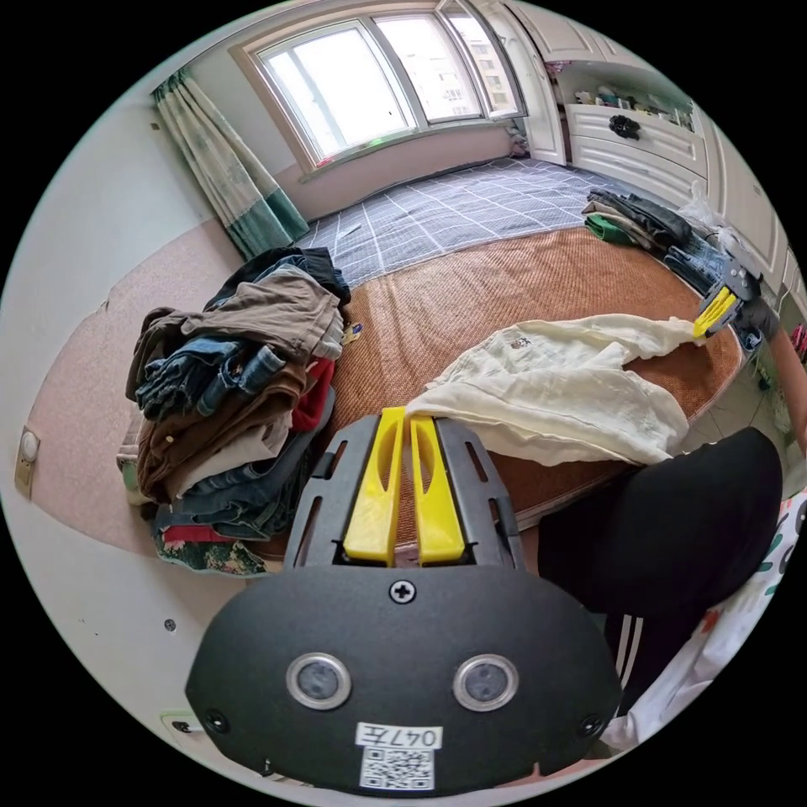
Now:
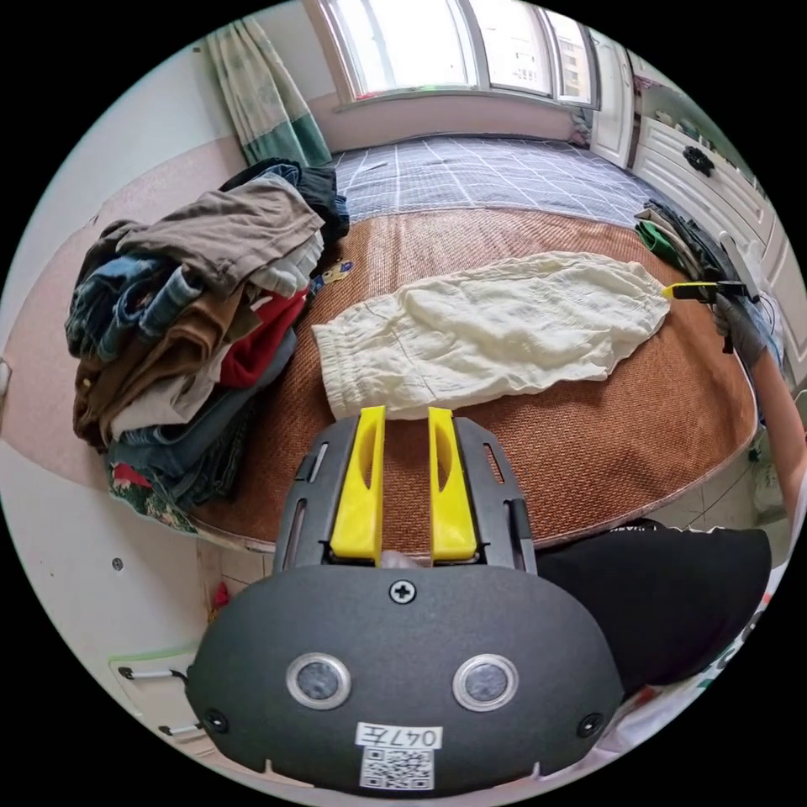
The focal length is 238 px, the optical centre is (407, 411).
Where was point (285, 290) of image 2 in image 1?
[332, 355]
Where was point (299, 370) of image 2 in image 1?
[342, 415]
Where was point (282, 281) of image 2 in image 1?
[331, 349]
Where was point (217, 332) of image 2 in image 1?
[300, 387]
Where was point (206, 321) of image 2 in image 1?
[293, 380]
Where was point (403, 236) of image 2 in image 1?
[395, 294]
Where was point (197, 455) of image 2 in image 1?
[280, 485]
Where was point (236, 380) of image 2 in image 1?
[304, 424]
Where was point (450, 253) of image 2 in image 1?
[437, 300]
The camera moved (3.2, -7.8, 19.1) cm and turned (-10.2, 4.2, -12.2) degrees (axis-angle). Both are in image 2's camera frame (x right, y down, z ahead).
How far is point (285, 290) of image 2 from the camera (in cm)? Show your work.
Same point in image 1: (332, 355)
Lens distortion: too large to triangulate
Depth by eye ≈ 37.8 cm
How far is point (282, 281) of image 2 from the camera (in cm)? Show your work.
Same point in image 1: (331, 349)
Lens distortion: too large to triangulate
Depth by eye ≈ 36.2 cm
